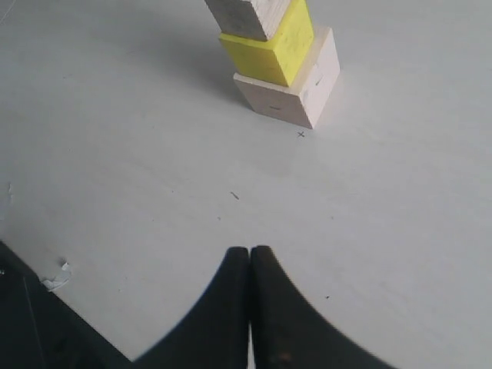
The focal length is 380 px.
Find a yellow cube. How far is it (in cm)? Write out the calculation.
Position in the image: (274, 61)
Opposite edges: (237, 68), (313, 32)
Size in pixels = √((313 − 237)² + (68 − 32)²) = 84 px
Physical size ≈ 8.1 cm
Distance from the camera = focal length × physical size ÷ size in pixels = 380 × 8.1 ÷ 84 = 36.6 cm
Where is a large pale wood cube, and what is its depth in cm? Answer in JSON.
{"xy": [297, 104], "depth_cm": 39.2}
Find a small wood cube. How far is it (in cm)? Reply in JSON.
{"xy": [254, 19], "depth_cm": 30.1}
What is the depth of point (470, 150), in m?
0.374
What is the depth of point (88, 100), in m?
0.598
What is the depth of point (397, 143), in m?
0.401
